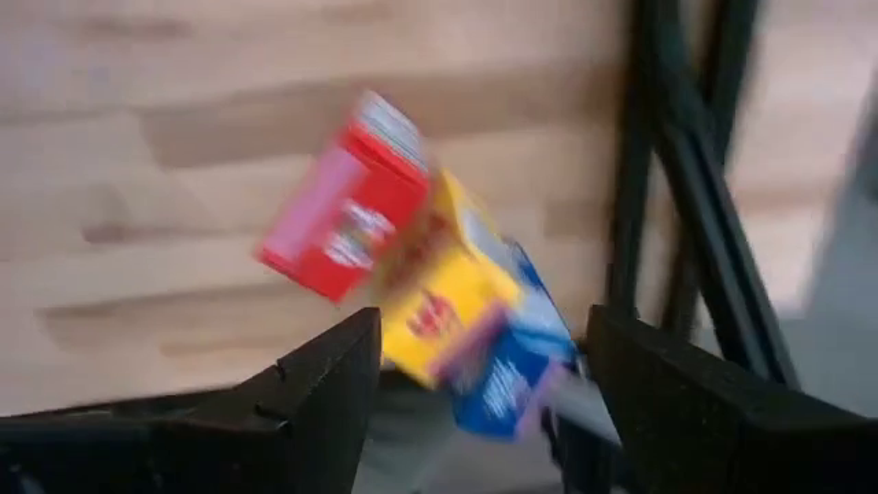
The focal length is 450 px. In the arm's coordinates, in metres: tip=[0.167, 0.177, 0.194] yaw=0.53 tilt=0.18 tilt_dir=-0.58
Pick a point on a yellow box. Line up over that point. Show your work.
Yellow box: pixel (449, 288)
Going straight down, the gripper lands at: (440, 121)
Gap right in the picture: about -0.004 m
Gap up in the picture: about -0.044 m
Picture right, in the arm's axes = (cos(yaw), sin(yaw)) = (cos(0.53), sin(0.53)) = (0.863, 0.506)
Picture up, in the arm's axes = (-sin(yaw), cos(yaw)) = (-0.506, 0.863)
Move = gap right * picture right + gap up * picture up = -0.004 * (0.863, 0.506) + (-0.044) * (-0.506, 0.863) = (0.019, -0.040) m
Target = tip + move = (0.167, 0.177) + (0.019, -0.040) = (0.186, 0.137) m
Distance to move = sqrt(0.019^2 + (-0.040)^2) = 0.044 m
Lined up before moving (within 0.02 m)? 0.044 >= 0.02, so no
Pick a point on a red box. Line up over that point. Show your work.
Red box: pixel (358, 201)
Going straight down, the gripper lands at: (440, 121)
Gap right in the picture: about -0.040 m
Gap up in the picture: about -0.001 m
Picture right, in the arm's axes = (cos(yaw), sin(yaw)) = (cos(0.53), sin(0.53)) = (0.863, 0.506)
Picture up, in the arm's axes = (-sin(yaw), cos(yaw)) = (-0.506, 0.863)
Move = gap right * picture right + gap up * picture up = -0.040 * (0.863, 0.506) + (-0.001) * (-0.506, 0.863) = (-0.034, -0.021) m
Target = tip + move = (0.167, 0.177) + (-0.034, -0.021) = (0.133, 0.156) m
Distance to move = sqrt((-0.034)^2 + (-0.021)^2) = 0.040 m
Lined up before moving (within 0.02 m)? 0.040 >= 0.02, so no
